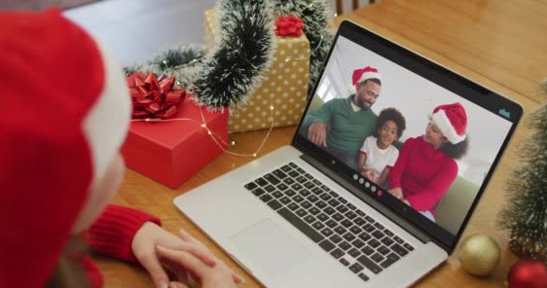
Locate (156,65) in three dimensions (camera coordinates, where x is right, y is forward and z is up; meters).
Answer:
(-0.22, 1.14, 0.14)

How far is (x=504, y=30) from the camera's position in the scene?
55.2 inches

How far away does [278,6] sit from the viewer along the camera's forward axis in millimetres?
1107

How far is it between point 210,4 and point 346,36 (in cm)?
196

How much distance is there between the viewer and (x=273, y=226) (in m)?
0.91

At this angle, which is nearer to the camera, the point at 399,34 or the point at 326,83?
the point at 326,83

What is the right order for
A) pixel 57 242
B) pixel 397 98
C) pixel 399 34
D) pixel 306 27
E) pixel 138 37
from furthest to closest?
pixel 138 37 → pixel 399 34 → pixel 306 27 → pixel 397 98 → pixel 57 242

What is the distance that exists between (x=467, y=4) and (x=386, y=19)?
0.23 metres

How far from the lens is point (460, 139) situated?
0.86m

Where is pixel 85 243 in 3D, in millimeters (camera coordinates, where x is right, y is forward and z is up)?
(-193, 639, -102)

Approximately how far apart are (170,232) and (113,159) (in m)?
0.35

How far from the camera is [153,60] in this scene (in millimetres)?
1155

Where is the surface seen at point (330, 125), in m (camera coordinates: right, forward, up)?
(0.09, 1.00, 0.03)

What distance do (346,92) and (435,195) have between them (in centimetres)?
22

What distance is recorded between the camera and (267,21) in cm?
102

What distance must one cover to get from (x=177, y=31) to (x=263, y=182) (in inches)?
71.5

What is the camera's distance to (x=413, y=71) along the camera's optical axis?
920 millimetres

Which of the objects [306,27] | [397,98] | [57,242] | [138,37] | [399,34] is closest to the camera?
[57,242]

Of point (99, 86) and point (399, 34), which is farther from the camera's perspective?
point (399, 34)

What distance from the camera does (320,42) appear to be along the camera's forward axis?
3.64 ft

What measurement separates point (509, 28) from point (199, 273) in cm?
97

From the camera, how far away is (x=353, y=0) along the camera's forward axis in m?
1.62
